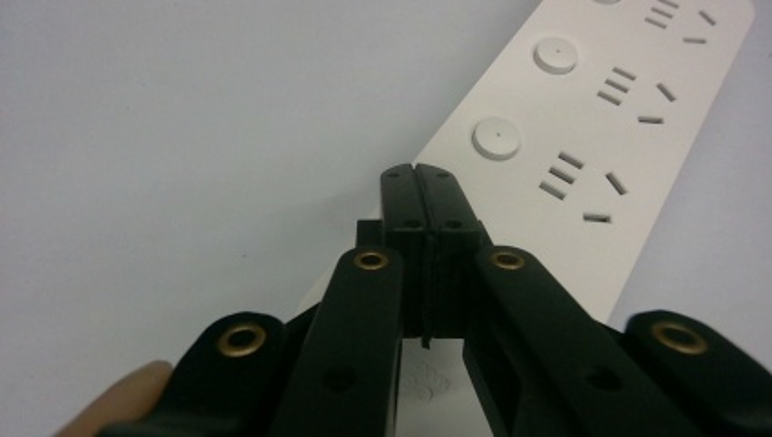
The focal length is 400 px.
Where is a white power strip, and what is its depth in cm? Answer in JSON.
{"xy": [585, 137], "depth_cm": 13.2}
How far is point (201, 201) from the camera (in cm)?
16.2
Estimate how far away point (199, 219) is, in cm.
15.8
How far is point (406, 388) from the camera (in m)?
0.091
